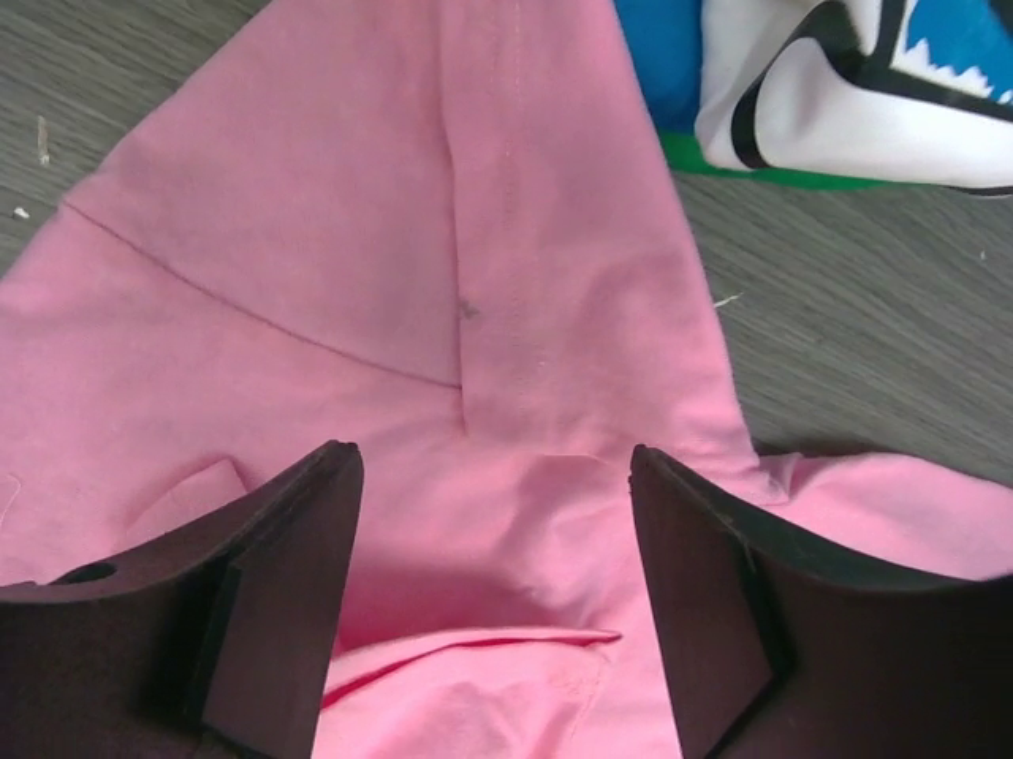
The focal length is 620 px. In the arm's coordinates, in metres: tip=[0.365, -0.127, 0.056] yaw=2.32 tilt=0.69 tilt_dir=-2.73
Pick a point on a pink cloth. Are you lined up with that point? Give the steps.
Pink cloth: pixel (396, 233)
Where the gripper would land if it went straight down: (458, 412)
Error right in the picture ~ -0.017 m
Error up in the picture ~ 0.053 m
Picture right, in the arm's axes = (cos(yaw), sin(yaw)) = (cos(2.32), sin(2.32)) = (-0.681, 0.732)
Picture up, in the arm's axes = (-sin(yaw), cos(yaw)) = (-0.732, -0.681)
Move = error right * picture right + error up * picture up = -0.017 * (-0.681, 0.732) + 0.053 * (-0.732, -0.681) = (-0.027, -0.049) m
Goal = tip + move = (0.365, -0.127) + (-0.027, -0.049) = (0.338, -0.176) m
Length of the move = sqrt((-0.027)**2 + (-0.049)**2) = 0.056 m
Lined up (within 0.02 m)? 0.056 >= 0.02, so no
